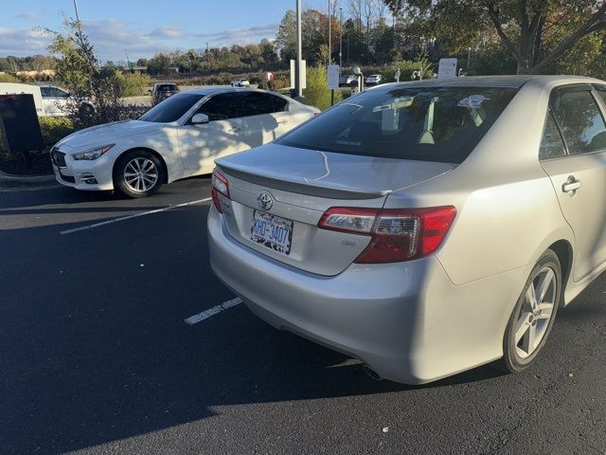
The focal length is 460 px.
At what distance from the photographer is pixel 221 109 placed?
770 cm

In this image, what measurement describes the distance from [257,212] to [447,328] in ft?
3.74

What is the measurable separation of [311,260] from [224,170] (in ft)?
2.99

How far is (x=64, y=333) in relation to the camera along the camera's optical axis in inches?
129

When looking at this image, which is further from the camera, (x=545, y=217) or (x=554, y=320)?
(x=554, y=320)

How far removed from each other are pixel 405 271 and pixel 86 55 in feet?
35.1

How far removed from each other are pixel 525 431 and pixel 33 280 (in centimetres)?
406

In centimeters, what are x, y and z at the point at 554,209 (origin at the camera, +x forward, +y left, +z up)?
(245, -134, 10)

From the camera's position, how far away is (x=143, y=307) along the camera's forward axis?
363 centimetres

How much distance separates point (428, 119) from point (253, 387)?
1891 mm

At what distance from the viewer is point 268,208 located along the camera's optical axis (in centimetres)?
239

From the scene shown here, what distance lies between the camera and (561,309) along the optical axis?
3.46 m

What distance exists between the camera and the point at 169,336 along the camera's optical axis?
322 centimetres

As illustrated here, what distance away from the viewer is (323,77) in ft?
56.8

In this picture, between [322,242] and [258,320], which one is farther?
[258,320]

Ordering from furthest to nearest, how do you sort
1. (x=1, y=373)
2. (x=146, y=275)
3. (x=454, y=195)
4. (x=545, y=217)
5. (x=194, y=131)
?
(x=194, y=131)
(x=146, y=275)
(x=1, y=373)
(x=545, y=217)
(x=454, y=195)

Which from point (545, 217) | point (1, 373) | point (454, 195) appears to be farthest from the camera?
point (1, 373)

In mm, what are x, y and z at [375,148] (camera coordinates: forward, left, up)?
(2631, -416, 454)

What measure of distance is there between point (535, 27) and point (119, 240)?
26.7 feet

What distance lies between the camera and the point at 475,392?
2.56 metres

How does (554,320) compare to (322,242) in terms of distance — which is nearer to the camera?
(322,242)

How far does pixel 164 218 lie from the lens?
5918 mm

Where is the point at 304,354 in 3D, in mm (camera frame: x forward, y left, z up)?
(2971, -9, -820)
